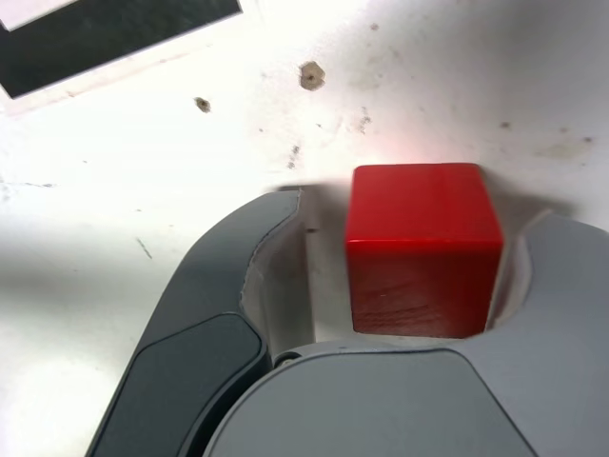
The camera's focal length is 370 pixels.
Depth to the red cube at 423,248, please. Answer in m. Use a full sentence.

From where the picture was taken, the red cube at 423,248 is about 0.092m away.

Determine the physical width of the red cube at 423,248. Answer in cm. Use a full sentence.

The width across the red cube at 423,248 works out to 3.7cm.

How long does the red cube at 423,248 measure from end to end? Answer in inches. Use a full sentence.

Based on the photo, the length of the red cube at 423,248 is estimated at 2.1in.

